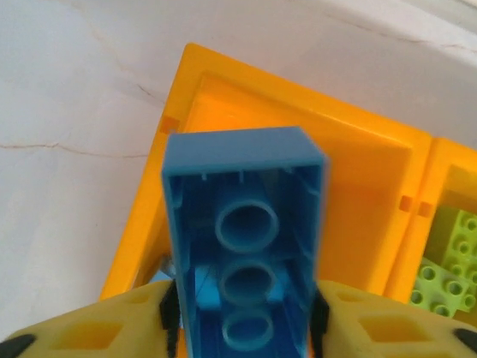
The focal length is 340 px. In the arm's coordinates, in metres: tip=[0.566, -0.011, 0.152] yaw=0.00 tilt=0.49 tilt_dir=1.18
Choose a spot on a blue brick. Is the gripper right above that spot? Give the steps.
Blue brick: pixel (241, 215)
Where the gripper would land: (243, 297)
Offset right in the picture ≈ -0.001 m
Offset up in the picture ≈ 0.023 m
Picture right, in the arm's axes = (cos(yaw), sin(yaw)) = (cos(0.00), sin(0.00)) = (1.000, 0.000)
Picture up, in the arm's axes = (-sin(yaw), cos(yaw)) = (0.000, 1.000)
Move = offset right × picture right + offset up × picture up = -0.001 × (1.000, 0.000) + 0.023 × (0.000, 1.000) = (-0.001, 0.023) m
Target = tip + move = (0.566, -0.011) + (-0.001, 0.023) = (0.565, 0.012) m
Distance to move = √((-0.001)² + 0.023²) = 0.023 m
Lined up (within 0.02 m)? 0.023 ≥ 0.02, so no
